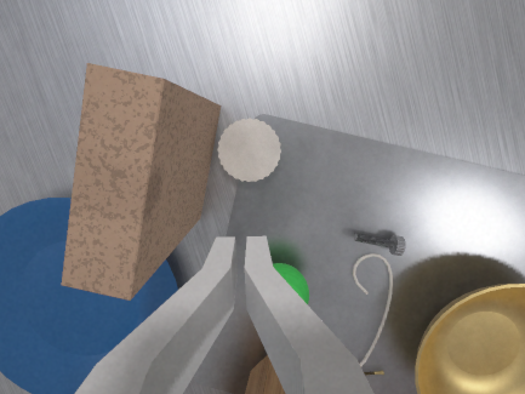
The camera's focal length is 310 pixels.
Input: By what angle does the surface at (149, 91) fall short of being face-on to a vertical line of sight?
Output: 0 deg
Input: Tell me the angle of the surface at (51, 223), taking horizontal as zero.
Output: 17 deg
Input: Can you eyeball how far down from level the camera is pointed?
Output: 78 deg
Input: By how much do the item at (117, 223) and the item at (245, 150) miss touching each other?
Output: 8 mm
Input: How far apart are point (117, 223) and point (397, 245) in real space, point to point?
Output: 252 mm
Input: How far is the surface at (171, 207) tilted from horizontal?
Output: 90 deg
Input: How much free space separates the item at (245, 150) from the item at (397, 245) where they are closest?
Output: 104 mm
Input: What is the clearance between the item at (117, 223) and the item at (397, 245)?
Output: 157 mm
